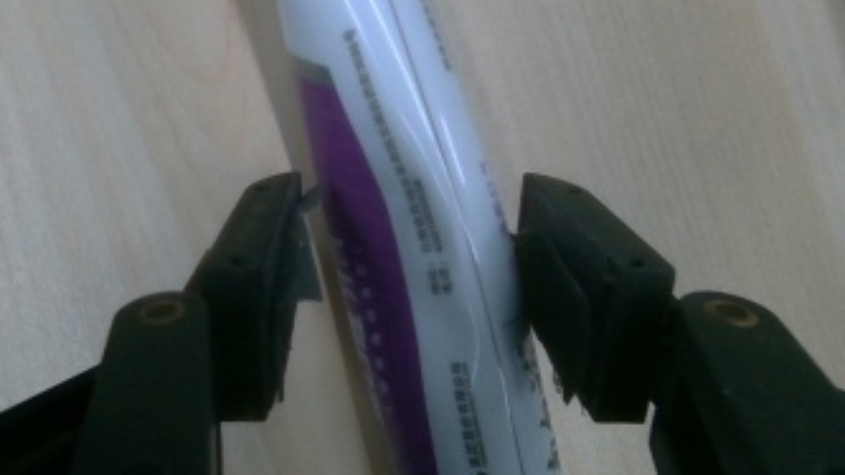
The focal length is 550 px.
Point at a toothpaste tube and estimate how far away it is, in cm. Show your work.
Location: (394, 189)
Endpoints: (329, 195), (483, 159)
Size in the image = sqrt((483 - 329)^2 + (195 - 159)^2) = 158 px
Real size: about 2.8 cm
Distance from the camera = focal length * real size / size in the image = 550 * 2.8 / 158 = 9.7 cm
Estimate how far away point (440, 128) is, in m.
0.09
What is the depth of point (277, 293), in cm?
7.7
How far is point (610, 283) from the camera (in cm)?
6.8
